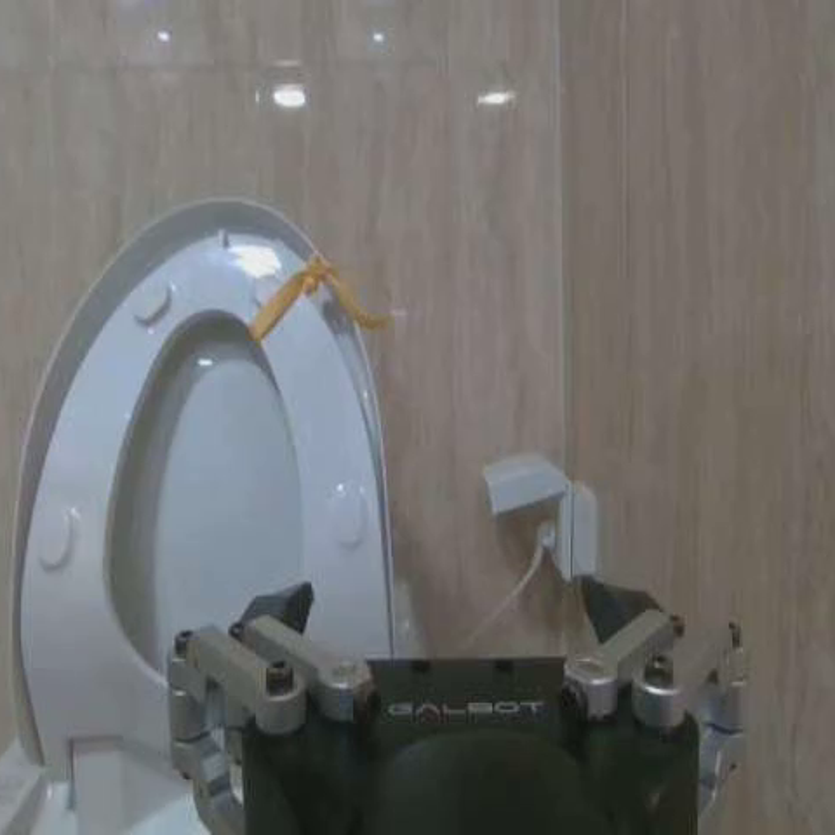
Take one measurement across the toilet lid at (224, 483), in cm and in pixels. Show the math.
Actual size: about 35.6 cm
Edges: (20, 495), (381, 474)
Size in pixels = sqrt((381 - 20)^2 + (495 - 474)^2) = 362 px
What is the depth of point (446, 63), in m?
0.886
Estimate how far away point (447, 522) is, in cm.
95.0
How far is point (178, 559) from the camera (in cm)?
62.3
